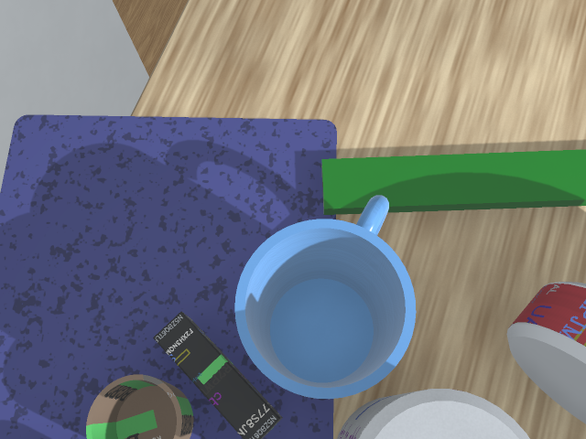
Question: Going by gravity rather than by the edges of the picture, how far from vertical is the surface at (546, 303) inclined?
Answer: Approximately 20°.

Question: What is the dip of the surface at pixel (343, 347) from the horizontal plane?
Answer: Approximately 0°.

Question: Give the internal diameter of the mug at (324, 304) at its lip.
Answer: Approximately 6.8 cm.

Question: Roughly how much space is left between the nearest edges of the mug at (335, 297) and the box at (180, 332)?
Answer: Approximately 1.2 cm.

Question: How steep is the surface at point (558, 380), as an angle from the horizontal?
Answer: Approximately 90°.

